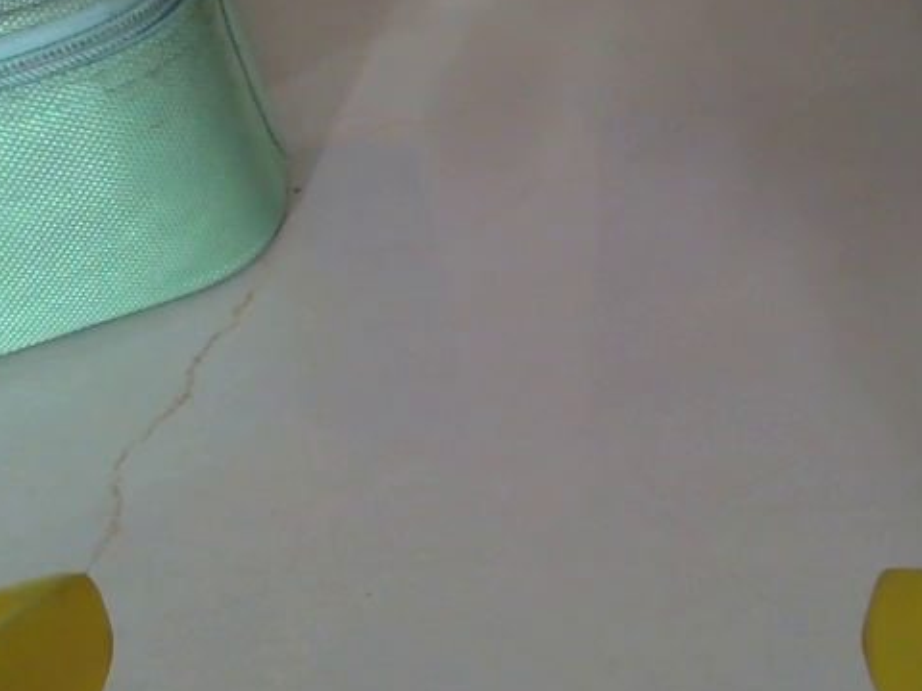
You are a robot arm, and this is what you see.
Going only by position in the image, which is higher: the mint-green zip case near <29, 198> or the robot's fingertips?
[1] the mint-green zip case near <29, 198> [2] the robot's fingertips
[1]

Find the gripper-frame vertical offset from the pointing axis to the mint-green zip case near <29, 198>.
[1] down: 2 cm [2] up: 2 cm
[2]

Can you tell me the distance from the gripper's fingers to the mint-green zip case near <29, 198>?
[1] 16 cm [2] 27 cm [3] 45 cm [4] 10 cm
[1]

